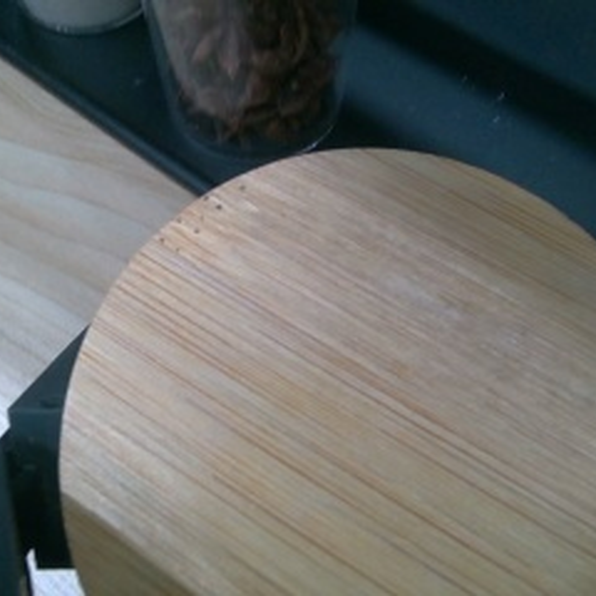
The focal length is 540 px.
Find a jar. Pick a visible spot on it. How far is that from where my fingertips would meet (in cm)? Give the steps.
Where the fingertips would meet: at (330, 329), depth ≈ 11.2 cm
Jar: at (249, 53), depth ≈ 15.2 cm
Ahead = object depth − fingertip depth = 15.2 − 11.2 = 4.0 cm
Right of the fingertips ≈ -1.9 cm
Down from the fingertips ≈ -7.6 cm
Straight-line distance = √(ahead² + right² + down²) = √(4.0² + (-1.9)² + (-7.6)²) = 8.8 cm
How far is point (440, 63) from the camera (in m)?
0.213
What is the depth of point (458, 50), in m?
0.216
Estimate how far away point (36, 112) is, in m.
0.216
